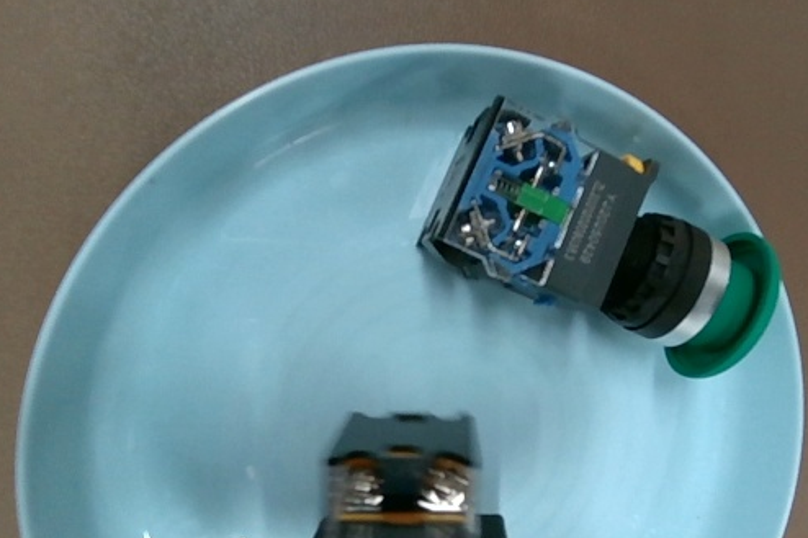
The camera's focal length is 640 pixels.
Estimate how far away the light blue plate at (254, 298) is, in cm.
14.7
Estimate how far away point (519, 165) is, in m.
0.133
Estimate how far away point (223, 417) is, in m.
0.148
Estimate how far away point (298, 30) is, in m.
0.146
